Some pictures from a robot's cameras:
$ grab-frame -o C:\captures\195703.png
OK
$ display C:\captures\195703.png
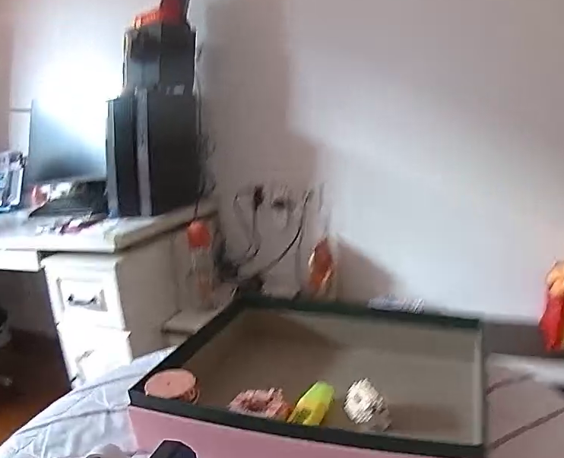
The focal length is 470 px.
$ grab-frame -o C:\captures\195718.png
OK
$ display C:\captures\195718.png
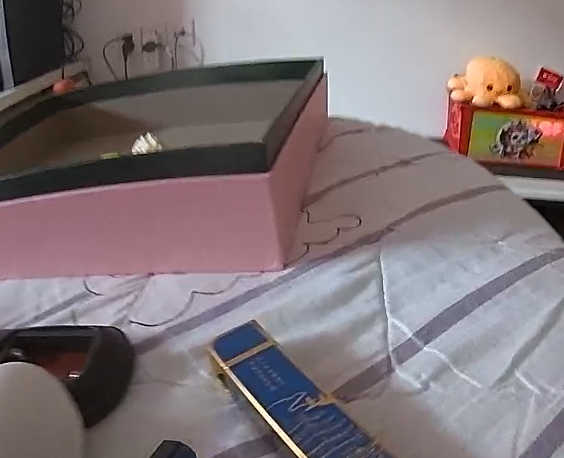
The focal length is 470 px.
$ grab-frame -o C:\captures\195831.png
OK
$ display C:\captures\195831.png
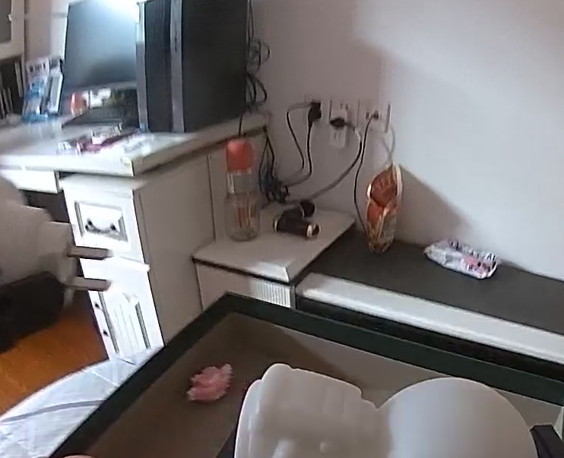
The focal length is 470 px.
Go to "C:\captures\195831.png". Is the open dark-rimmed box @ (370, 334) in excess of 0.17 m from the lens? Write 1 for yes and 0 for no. 1
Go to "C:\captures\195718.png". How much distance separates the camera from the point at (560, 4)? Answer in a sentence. In camera coordinates, the point at (560, 4) has a depth of 1.06 m.
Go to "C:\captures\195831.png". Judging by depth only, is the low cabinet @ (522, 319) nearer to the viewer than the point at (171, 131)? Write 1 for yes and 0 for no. 1
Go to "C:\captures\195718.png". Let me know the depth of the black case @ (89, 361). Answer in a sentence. The black case @ (89, 361) sits 0.15 m from the camera.
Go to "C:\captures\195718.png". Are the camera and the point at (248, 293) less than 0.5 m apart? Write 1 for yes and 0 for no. 1
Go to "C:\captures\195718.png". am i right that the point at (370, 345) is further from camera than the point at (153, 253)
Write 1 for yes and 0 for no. 0
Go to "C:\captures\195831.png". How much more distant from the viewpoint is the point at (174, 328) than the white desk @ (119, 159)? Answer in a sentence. Relative to the white desk @ (119, 159), the point at (174, 328) is further back by 0.20 m.
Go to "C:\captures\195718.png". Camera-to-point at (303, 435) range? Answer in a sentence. The point at (303, 435) lies at roughly 0.11 m from the camera.
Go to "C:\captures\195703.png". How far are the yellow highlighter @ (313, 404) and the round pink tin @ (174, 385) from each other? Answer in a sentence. The yellow highlighter @ (313, 404) and the round pink tin @ (174, 385) are 0.12 m apart.
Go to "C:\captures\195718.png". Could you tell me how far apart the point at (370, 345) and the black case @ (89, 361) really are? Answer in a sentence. The estimated distance from the black case @ (89, 361) to the point at (370, 345) is 0.10 m.
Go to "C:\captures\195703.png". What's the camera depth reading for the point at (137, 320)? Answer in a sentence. Relative to the camera, the point at (137, 320) sits at a depth of 1.23 m.
